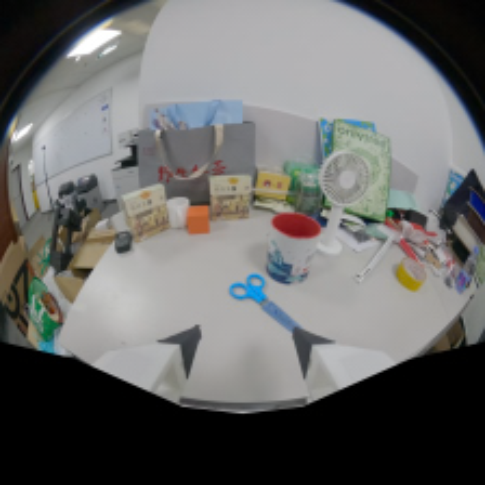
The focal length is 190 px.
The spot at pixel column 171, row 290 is 0.0in above the tabletop.
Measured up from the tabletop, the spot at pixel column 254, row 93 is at 13.7in.
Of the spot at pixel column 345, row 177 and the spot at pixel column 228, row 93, the spot at pixel column 345, row 177 is lower.
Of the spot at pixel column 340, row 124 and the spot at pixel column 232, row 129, the spot at pixel column 232, row 129 is lower.
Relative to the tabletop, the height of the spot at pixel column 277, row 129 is 8.9in.
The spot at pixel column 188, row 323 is 0.0in above the tabletop.
